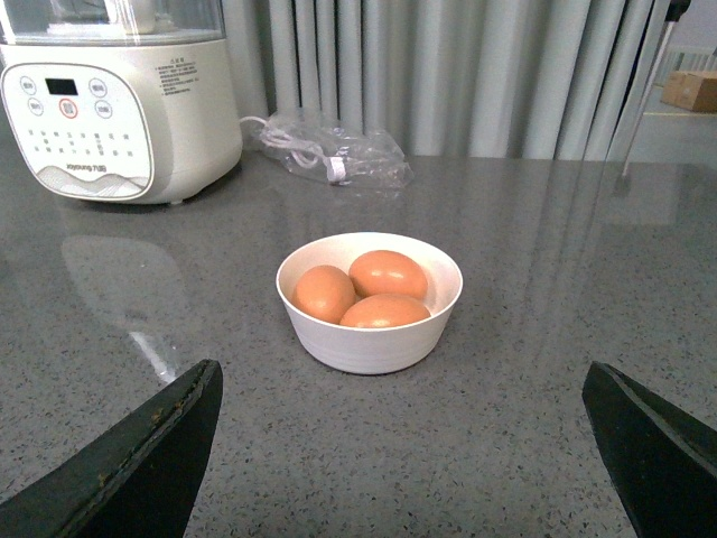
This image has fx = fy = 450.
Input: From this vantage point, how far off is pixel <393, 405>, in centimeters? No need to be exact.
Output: 25
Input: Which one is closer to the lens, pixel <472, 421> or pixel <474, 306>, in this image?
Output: pixel <472, 421>
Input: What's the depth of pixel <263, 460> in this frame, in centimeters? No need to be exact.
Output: 22
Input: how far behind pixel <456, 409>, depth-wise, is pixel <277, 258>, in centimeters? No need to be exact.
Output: 15
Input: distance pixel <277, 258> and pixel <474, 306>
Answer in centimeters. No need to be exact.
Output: 18
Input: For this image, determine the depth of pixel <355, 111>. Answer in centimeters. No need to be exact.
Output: 67
